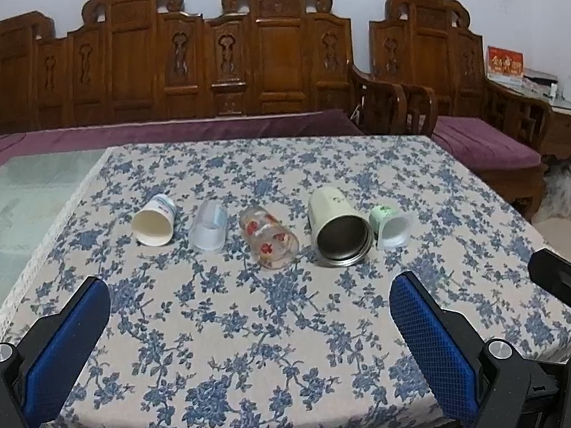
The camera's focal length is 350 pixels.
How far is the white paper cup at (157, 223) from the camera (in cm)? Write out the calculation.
Real size ≈ 6.8 cm
Endpoints: (143, 208), (171, 238)
Apparent size = √((171 − 143)² + (238 − 208)²) = 41 px
Depth = focal length × real size / apparent size = 350 × 6.8 / 41 = 58.0 cm
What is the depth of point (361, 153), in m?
0.90
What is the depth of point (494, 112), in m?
1.49
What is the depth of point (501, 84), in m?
1.46
